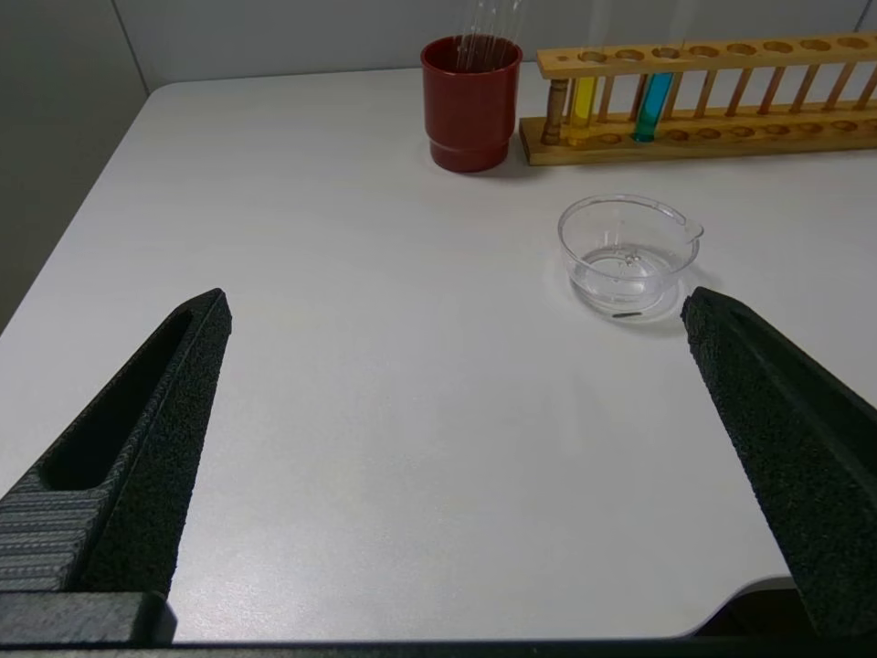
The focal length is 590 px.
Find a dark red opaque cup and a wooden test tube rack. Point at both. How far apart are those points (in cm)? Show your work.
Dark red opaque cup: at (470, 99), depth ≈ 45.9 cm
Wooden test tube rack: at (832, 124), depth ≈ 50.3 cm
Offset in the image plane ≈ 31.6 cm
Depth offset = 50.3 - 45.9 = 4.4 cm
Distance = sqrt(offset in the image plane^2 + depth offset^2) = sqrt(31.6^2 + 4.4^2) = 31.9 cm
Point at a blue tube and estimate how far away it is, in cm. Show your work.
Location: (661, 80)
Opposite edges: (641, 141), (662, 73)
Span in pixels = sqrt((662 - 641)^2 + (141 - 73)^2) = 71 px
Real span ≈ 5.7 cm
Depth = focal length * real span / span in pixels = 590 * 5.7 / 71 = 47.4 cm
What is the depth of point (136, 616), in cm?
6.1
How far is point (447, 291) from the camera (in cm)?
40.6
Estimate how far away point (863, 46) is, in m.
0.450
